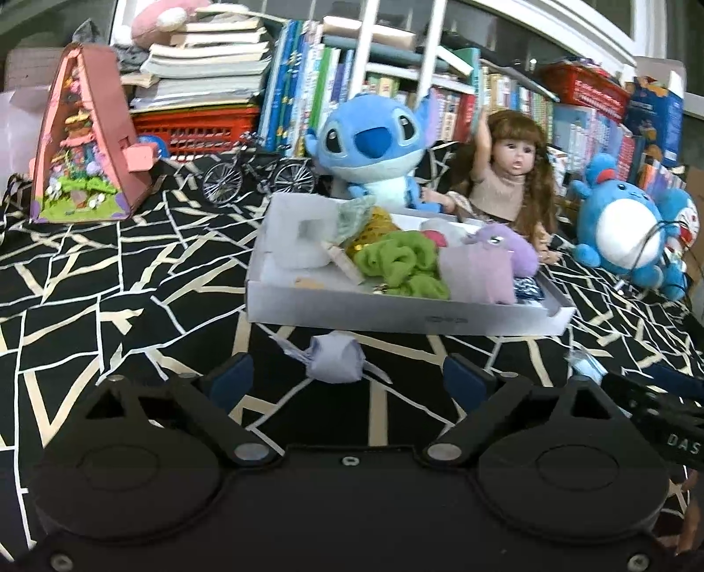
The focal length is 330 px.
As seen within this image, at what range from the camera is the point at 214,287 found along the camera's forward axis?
257mm

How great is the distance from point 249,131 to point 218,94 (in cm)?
7.8

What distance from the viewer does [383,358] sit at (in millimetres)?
224

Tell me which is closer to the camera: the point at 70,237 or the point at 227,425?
the point at 227,425

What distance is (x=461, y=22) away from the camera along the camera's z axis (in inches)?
24.57

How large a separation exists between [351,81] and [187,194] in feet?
1.00

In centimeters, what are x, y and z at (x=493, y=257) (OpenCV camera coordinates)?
(12.0, -1.7, 25.7)

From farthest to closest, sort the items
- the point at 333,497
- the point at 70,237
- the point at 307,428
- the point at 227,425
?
the point at 70,237 → the point at 307,428 → the point at 227,425 → the point at 333,497

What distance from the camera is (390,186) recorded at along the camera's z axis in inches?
16.85

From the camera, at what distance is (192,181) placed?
441 mm

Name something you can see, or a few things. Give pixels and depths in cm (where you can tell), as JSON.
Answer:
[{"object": "shallow white cardboard tray", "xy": [396, 315], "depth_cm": 23.9}, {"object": "green frilly cloth", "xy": [406, 263], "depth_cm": 26.7}, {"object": "purple plush", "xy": [505, 246]}]

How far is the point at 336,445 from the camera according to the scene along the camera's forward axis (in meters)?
0.16

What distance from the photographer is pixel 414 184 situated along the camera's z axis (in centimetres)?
44.5

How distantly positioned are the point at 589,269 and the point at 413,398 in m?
0.48

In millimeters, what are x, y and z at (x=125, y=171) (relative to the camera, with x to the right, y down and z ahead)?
(-295, -140, 342)

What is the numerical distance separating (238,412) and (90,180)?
37.7cm

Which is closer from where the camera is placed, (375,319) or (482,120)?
(375,319)

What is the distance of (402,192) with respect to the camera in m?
0.43
